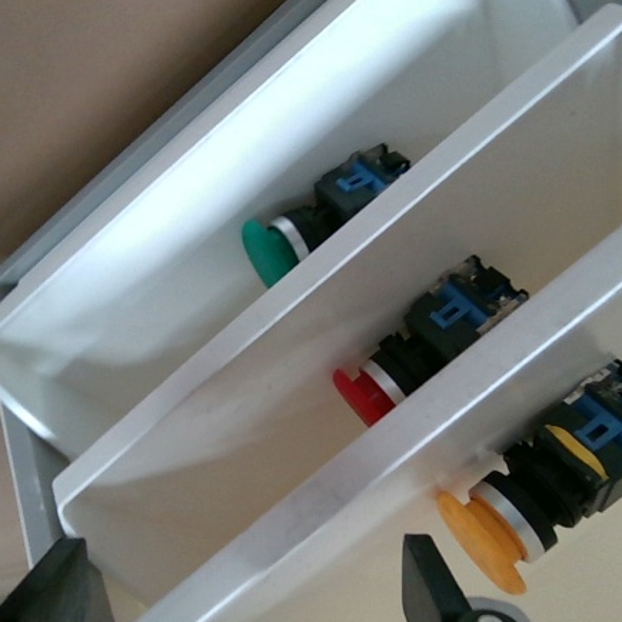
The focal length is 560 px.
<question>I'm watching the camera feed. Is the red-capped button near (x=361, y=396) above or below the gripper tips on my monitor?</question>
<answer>Above</answer>
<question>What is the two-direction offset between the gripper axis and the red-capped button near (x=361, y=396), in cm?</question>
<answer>Right 4.1cm / up 3.6cm</answer>
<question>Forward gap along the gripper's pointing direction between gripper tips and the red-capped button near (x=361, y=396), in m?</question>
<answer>0.053m</answer>
